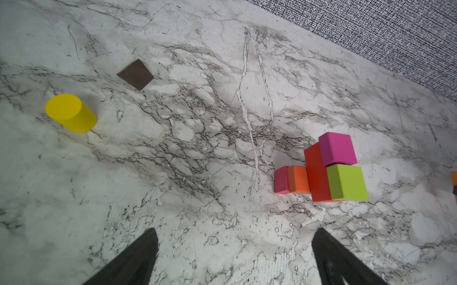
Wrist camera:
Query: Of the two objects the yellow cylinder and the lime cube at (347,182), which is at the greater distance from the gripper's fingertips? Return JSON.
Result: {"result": "yellow cylinder"}
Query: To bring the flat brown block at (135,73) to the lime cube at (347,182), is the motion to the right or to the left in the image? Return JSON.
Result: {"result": "right"}
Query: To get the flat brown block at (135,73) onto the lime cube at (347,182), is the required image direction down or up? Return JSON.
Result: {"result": "down"}
